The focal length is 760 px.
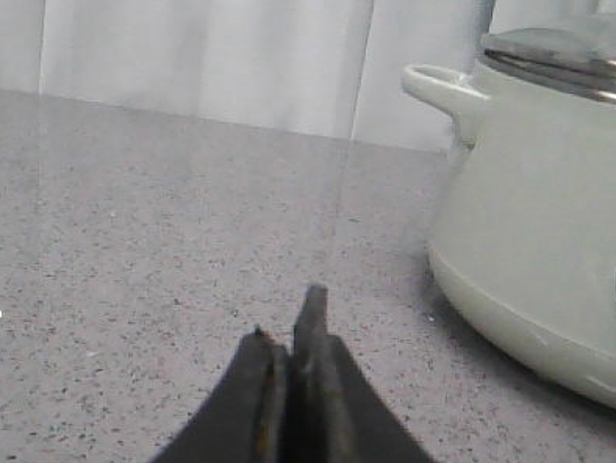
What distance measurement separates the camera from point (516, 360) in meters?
0.37

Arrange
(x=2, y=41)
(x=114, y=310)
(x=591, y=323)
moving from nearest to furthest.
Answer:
(x=591, y=323) → (x=114, y=310) → (x=2, y=41)

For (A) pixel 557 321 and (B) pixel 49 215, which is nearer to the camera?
(A) pixel 557 321

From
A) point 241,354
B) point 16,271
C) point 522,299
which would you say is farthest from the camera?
point 16,271

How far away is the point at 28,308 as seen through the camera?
0.35m

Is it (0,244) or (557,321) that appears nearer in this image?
(557,321)

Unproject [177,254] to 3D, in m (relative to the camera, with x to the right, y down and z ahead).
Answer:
(-0.075, 0.013, 0.439)

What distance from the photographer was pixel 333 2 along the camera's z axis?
742 mm

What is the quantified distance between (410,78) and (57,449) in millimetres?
232

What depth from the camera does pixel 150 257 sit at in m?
0.43

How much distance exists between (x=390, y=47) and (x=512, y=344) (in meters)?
0.47

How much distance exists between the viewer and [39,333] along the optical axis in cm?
33.3

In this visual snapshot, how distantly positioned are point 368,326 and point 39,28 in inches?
20.62

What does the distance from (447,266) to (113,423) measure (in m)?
0.18

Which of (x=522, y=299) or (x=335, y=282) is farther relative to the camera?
(x=335, y=282)

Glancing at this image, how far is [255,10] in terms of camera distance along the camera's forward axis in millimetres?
749

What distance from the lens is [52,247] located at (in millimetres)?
421

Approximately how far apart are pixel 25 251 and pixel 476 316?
239mm

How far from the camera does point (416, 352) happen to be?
14.41 inches

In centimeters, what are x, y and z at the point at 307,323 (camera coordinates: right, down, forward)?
(0.0, 1.6, 13.1)

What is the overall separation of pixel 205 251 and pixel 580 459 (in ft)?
0.77

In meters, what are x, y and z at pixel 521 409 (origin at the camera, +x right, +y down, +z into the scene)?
(0.091, 0.076, 0.332)

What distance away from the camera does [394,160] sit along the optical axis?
0.73m
